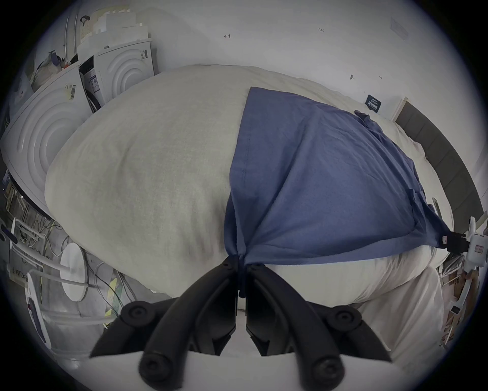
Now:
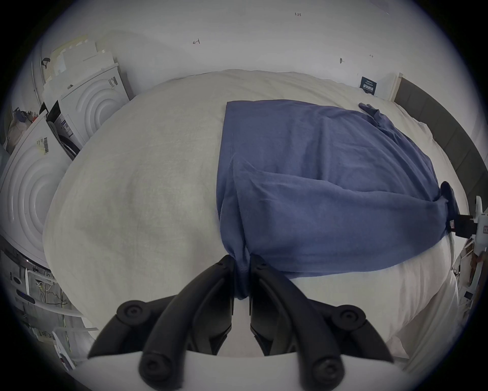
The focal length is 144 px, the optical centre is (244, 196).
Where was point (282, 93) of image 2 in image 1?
[292, 90]
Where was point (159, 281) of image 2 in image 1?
[188, 167]
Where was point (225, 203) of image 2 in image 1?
[246, 131]
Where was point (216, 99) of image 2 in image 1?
[241, 84]
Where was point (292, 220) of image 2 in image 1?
[288, 147]
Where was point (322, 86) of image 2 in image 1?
[328, 94]
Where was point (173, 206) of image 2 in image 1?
[208, 130]
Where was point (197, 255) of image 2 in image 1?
[223, 153]
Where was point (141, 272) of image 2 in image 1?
[172, 163]
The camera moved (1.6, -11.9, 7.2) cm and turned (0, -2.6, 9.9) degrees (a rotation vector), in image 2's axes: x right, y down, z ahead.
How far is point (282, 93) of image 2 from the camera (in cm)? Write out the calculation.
In image 1: (292, 90)
Lens distortion: too large to triangulate
Depth by eye: about 36.1 cm
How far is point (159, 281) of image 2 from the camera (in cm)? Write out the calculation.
In image 1: (188, 167)
Lens distortion: too large to triangulate
Depth by eye: about 12.0 cm
